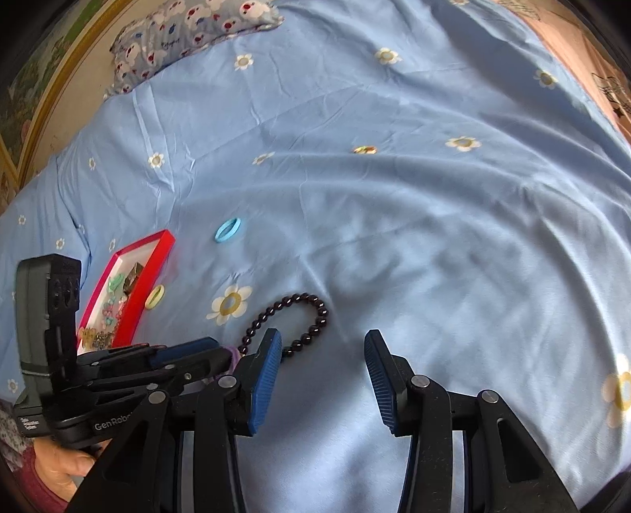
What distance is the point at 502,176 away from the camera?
0.161 m

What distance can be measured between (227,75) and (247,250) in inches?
18.96

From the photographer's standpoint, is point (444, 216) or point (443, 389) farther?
point (444, 216)

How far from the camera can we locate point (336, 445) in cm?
9.5

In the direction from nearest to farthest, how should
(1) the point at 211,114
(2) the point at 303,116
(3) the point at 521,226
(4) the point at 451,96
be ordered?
(3) the point at 521,226 → (4) the point at 451,96 → (2) the point at 303,116 → (1) the point at 211,114

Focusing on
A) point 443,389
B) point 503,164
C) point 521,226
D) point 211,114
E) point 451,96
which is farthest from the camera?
point 211,114

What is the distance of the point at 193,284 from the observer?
0.866 feet

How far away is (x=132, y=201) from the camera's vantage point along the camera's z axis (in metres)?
0.545

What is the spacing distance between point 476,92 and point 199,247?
53.9 centimetres

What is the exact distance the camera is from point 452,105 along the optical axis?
32.4 centimetres

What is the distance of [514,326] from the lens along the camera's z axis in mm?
100

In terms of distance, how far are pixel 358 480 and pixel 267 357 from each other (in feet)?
0.263

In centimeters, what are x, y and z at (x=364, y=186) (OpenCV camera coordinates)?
(4.8, -7.1, 23.7)

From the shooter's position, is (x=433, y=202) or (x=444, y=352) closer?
(x=444, y=352)

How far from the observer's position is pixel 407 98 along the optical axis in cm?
35.4

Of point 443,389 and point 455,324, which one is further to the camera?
point 455,324

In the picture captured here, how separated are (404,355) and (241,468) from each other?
0.114 metres

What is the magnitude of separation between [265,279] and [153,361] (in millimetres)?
121

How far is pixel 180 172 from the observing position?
0.513m

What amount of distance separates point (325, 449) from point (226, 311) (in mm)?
152

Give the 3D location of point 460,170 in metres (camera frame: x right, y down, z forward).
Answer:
(0.133, -0.082, 0.189)

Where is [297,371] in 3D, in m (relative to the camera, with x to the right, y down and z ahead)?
(-0.011, 0.070, 0.138)

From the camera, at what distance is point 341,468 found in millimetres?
88
